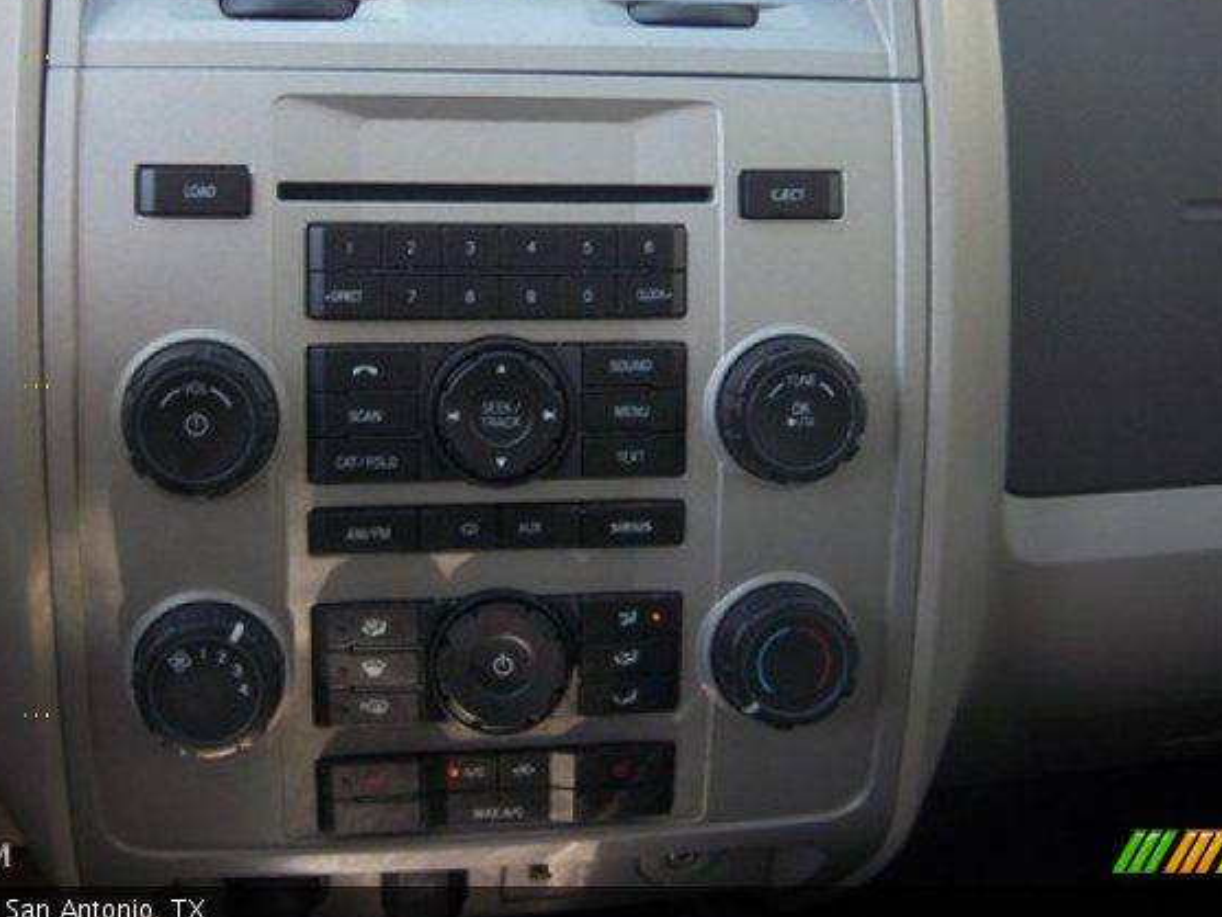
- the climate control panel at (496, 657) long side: 11.6cm
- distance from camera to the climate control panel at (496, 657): 62.9cm
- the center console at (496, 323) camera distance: 63.1cm
